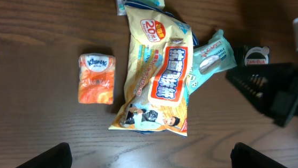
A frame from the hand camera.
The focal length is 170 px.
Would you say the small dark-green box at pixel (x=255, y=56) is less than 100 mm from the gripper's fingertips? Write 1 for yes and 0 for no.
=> 0
